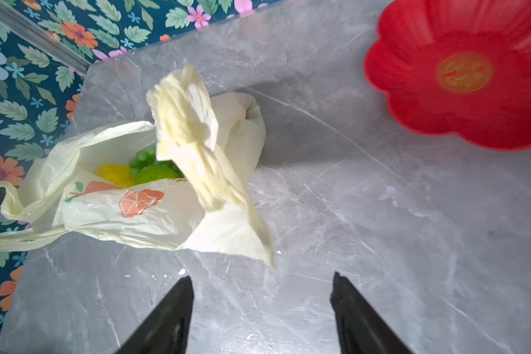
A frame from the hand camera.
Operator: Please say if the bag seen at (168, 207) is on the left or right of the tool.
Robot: I'm going with left.
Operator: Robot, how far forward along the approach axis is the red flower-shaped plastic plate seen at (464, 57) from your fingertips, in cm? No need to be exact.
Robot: Looks like 28 centimetres.
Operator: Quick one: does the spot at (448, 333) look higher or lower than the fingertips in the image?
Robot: In the image, the spot at (448, 333) appears lower than the fingertips.
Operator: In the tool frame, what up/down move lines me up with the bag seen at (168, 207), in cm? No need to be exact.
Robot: The gripper should go 6 centimetres down.
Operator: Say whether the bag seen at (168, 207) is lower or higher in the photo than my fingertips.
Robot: The bag seen at (168, 207) is higher in the photo.
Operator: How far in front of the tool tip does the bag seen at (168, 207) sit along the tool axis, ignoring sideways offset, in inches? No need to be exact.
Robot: It's 5 inches.
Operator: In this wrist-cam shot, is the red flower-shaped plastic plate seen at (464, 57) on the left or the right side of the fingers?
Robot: Right!
